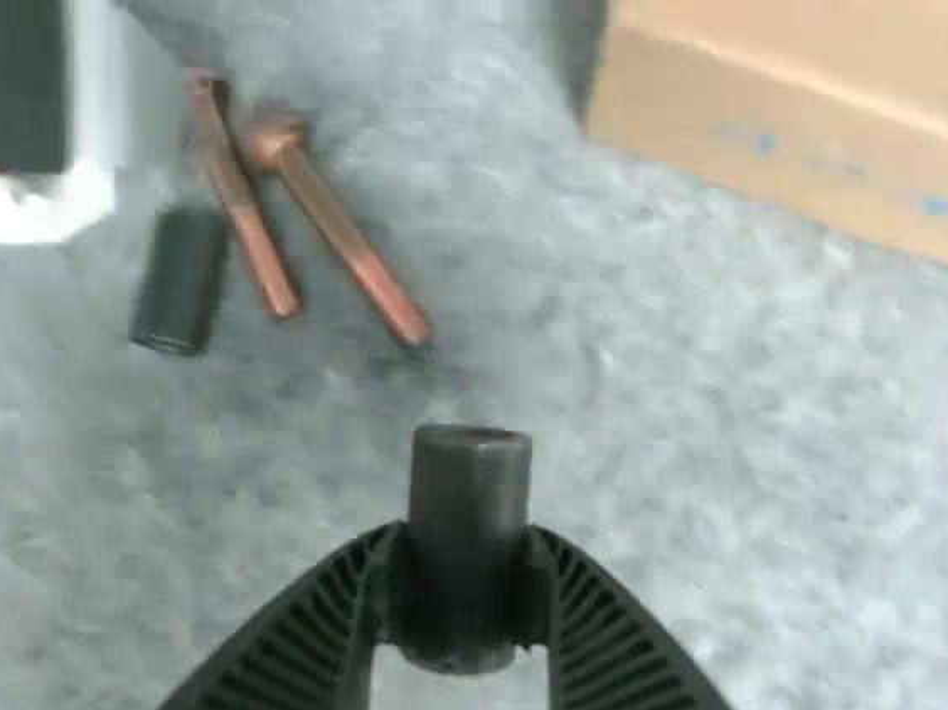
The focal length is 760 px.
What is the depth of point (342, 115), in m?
0.214
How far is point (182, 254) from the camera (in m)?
0.193
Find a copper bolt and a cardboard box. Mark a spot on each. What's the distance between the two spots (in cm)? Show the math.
Copper bolt: at (273, 138), depth ≈ 20.0 cm
Cardboard box: at (857, 113), depth ≈ 16.4 cm
Gap across the image ≈ 13.7 cm
Depth gap = 20.0 - 16.4 = 3.6 cm
Total distance = √(gap across the image² + depth gap²) = √(13.7² + 3.6²) = 14.2 cm
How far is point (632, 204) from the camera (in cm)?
21.1
